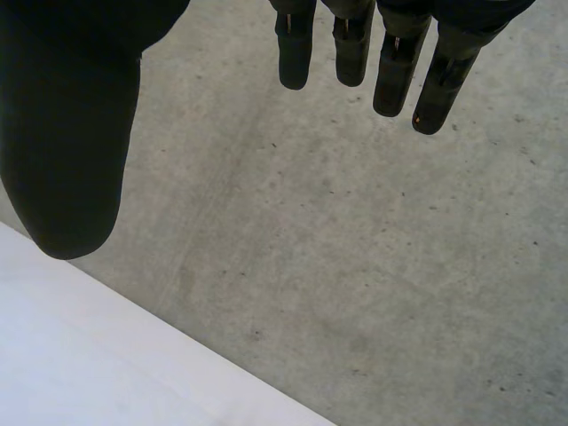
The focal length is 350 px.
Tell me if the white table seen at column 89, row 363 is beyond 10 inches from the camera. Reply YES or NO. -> YES
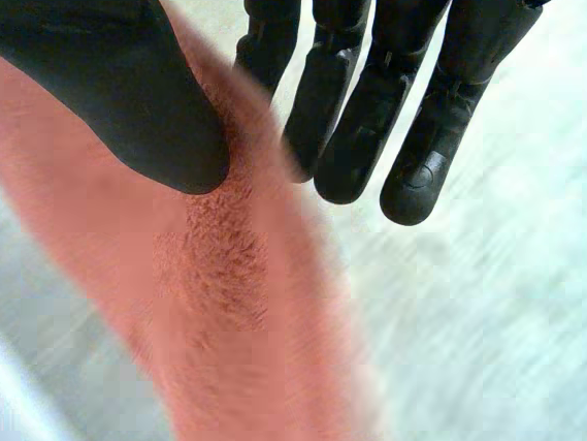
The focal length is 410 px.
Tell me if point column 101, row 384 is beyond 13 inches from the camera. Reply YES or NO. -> YES
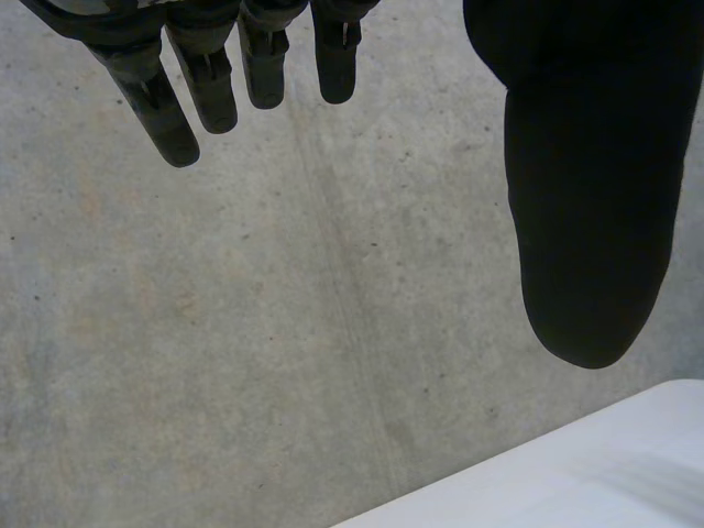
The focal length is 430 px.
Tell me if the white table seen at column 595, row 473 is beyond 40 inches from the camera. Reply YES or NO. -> NO
